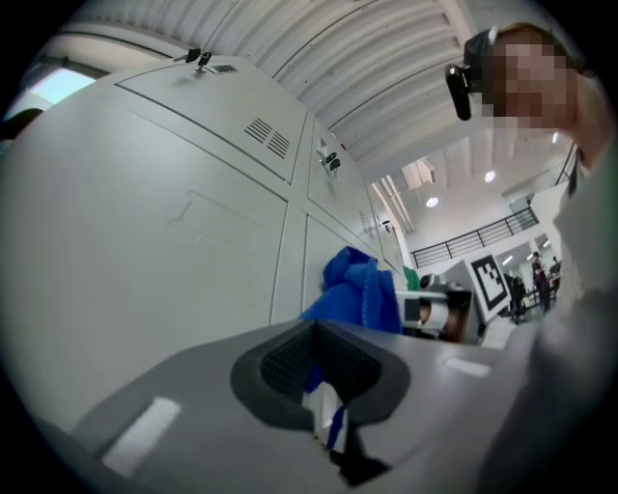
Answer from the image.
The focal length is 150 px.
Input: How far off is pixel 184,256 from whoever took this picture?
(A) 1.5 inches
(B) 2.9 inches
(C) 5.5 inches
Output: (B)
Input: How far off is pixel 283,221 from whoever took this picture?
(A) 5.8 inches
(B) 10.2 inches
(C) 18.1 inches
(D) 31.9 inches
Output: (A)
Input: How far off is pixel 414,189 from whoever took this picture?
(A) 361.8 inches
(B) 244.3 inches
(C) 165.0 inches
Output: (C)
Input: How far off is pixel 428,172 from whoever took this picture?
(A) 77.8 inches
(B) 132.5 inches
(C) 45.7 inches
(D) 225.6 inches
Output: (B)
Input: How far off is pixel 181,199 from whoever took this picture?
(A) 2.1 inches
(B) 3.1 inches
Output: (B)
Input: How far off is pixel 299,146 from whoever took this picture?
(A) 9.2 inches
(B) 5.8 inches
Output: (A)
